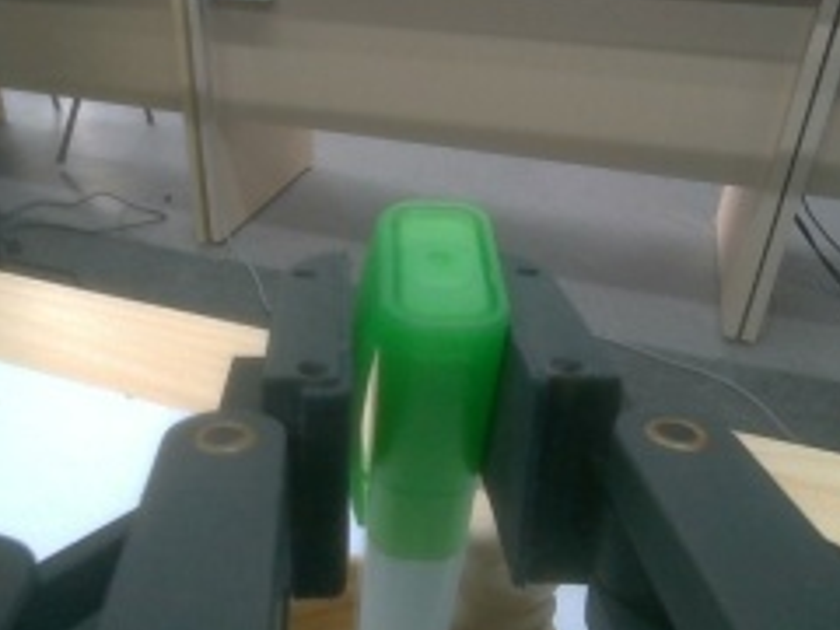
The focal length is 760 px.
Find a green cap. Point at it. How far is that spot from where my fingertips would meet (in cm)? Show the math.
Where the fingertips would meet: pixel (402, 310), depth ≈ 11.2 cm
Green cap: pixel (432, 292), depth ≈ 8.8 cm
Ahead = object depth - fingertip depth = 8.8 - 11.2 = -2.4 cm
Right of the fingertips ≈ 0.2 cm
Down from the fingertips ≈ -0.3 cm
Total distance = sqrt(ahead^2 + right^2 + down^2) = sqrt((-2.4)^2 + 0.2^2 + (-0.3)^2) = 2.4 cm
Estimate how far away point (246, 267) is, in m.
1.790
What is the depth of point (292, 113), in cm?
163.6
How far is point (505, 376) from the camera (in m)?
0.083
